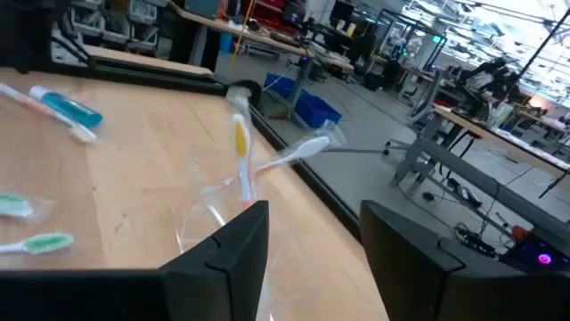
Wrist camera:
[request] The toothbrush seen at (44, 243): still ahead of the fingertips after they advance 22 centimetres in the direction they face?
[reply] No.
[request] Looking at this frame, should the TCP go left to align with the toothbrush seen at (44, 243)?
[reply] Yes.
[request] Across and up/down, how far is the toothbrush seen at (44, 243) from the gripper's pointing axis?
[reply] Left by 20.8 centimetres, down by 8.9 centimetres.
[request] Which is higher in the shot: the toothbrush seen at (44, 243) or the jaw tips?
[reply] The jaw tips.
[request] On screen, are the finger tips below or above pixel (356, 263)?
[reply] Above.
